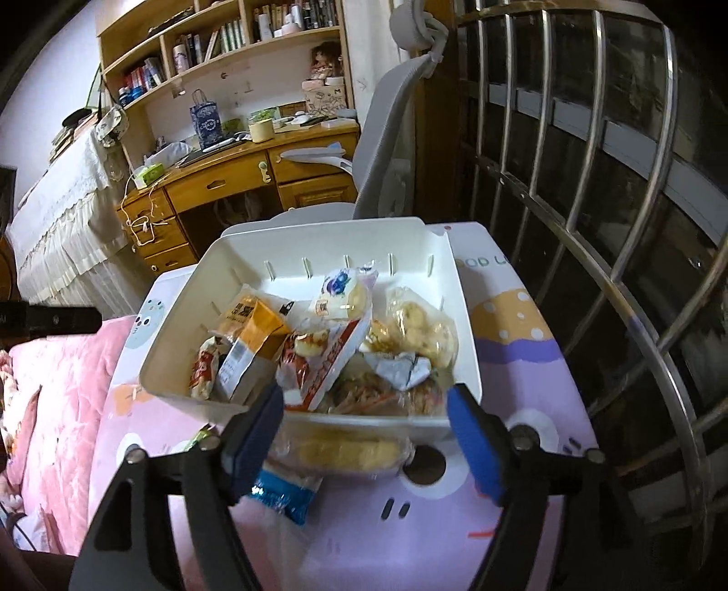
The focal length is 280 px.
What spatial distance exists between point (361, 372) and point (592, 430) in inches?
10.44

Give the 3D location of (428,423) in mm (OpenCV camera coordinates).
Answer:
(42, 73, 170)

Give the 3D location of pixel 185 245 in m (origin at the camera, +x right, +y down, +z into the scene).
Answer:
(-0.854, -0.321, 1.103)

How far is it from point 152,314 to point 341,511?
45.5cm

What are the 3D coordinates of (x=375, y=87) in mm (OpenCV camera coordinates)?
(31, -722, 679)

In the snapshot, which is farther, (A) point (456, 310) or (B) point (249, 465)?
(A) point (456, 310)

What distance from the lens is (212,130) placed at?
1.02 metres

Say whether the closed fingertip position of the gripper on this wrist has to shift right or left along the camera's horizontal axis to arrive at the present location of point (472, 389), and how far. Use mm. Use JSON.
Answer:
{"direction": "right", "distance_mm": 77}

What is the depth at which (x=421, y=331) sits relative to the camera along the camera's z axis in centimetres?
26.1

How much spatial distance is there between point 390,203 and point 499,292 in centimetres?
37.4

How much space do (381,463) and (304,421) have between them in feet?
0.22

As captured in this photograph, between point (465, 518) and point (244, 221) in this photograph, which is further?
point (244, 221)

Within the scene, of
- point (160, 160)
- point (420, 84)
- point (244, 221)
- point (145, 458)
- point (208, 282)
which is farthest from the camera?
point (244, 221)

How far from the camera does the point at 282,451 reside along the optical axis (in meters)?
0.20

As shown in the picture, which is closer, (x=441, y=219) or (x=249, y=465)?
(x=249, y=465)

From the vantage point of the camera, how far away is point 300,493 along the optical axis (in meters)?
0.20

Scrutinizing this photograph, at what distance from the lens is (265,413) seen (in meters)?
0.09

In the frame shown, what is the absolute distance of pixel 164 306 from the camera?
1.353 feet

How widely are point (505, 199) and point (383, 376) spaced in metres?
0.51

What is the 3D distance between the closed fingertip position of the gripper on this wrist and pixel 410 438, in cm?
10.3

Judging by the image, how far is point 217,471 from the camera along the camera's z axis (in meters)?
0.06

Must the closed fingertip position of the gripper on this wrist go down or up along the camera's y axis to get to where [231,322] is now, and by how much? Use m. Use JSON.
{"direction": "up", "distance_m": 0.026}

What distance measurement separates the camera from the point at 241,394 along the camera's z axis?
0.26 meters

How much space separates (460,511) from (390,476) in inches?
2.90

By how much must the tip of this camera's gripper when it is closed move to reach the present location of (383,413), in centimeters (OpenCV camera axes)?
(1.3, 4.5, 8.7)

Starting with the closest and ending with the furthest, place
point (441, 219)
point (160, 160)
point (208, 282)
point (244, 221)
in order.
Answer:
point (208, 282)
point (441, 219)
point (160, 160)
point (244, 221)

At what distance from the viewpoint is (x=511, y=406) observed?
0.819 feet
